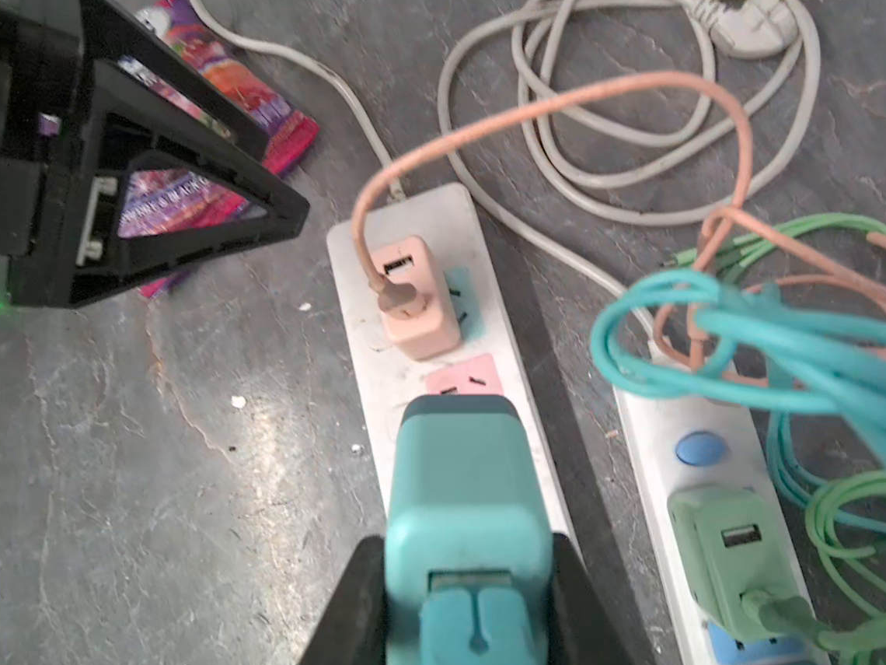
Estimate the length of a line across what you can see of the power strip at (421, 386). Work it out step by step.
Actual size ~ 7.8 cm
Opposite edges: (362, 405), (519, 357)
Apparent size = sqrt((519 - 362)**2 + (405 - 357)**2) = 164 px
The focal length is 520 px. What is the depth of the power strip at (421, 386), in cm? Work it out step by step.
Depth = focal length * actual size / apparent size = 520 * 7.8 / 164 = 24.7 cm
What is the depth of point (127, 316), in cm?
30.8
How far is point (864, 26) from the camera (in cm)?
30.0
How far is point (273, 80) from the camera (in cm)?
33.7
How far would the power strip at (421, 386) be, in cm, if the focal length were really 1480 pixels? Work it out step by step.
Depth = focal length * actual size / apparent size = 1480 * 7.8 / 164 = 70.4 cm
